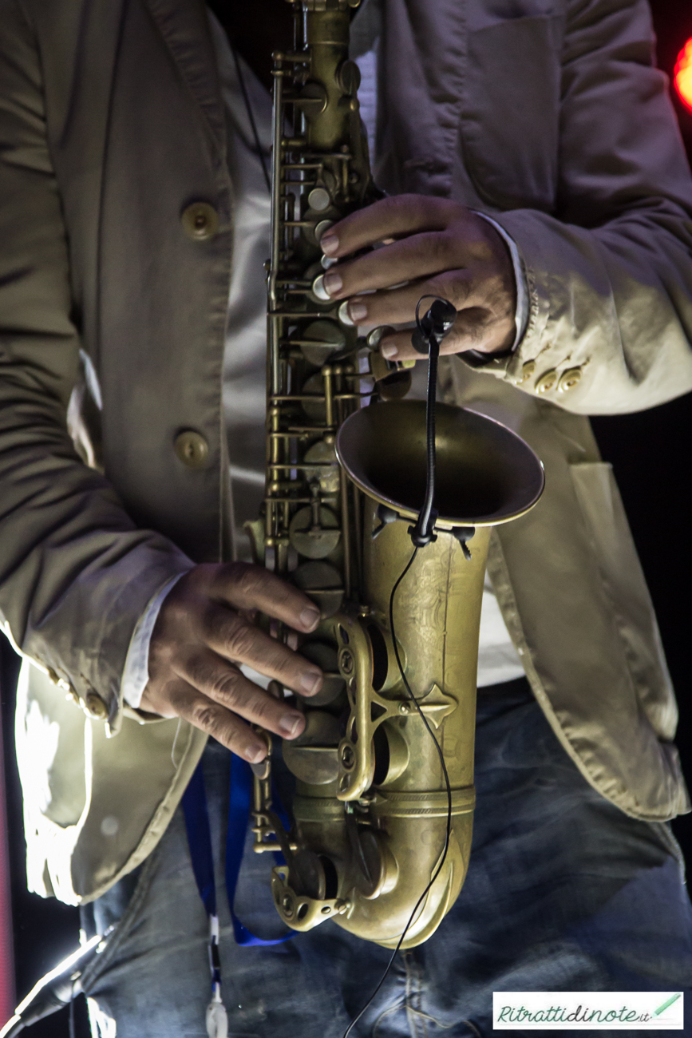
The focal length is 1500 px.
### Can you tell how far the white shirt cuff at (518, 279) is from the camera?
87 centimetres.

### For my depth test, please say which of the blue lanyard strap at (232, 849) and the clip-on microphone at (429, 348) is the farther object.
The blue lanyard strap.

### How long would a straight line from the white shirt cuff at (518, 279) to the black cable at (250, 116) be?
25 centimetres.

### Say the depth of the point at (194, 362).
96 centimetres.

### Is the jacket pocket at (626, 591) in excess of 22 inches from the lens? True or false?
True.

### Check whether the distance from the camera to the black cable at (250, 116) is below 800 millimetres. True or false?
False.

